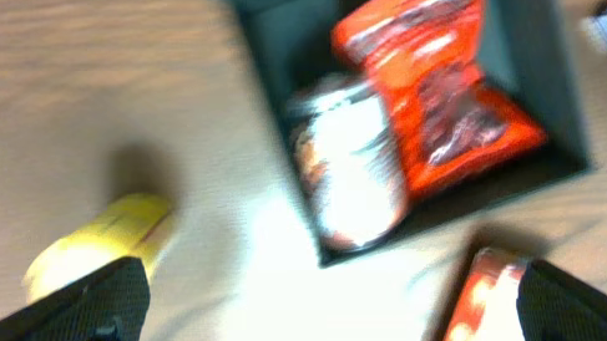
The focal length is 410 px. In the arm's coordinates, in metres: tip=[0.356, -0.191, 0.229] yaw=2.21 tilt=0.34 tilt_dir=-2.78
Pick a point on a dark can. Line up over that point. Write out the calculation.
Dark can: at (342, 137)
Where the gripper would land: (303, 153)
Offset right in the picture ≈ 0.025 m
Offset up in the picture ≈ 0.012 m
Picture right, in the arm's axes = (cos(yaw), sin(yaw)) = (cos(2.21), sin(2.21)) = (-0.597, 0.803)
Picture up, in the arm's axes = (-sin(yaw), cos(yaw)) = (-0.803, -0.597)
Move = offset right × picture right + offset up × picture up = 0.025 × (-0.597, 0.803) + 0.012 × (-0.803, -0.597) = (-0.025, 0.013) m
New position = tip + move = (0.356, -0.191) + (-0.025, 0.013) = (0.331, -0.178) m
Distance to move = √((-0.025)² + 0.013²) = 0.028 m
Already lined up (within 0.02 m)? 0.028 ≥ 0.02, so no
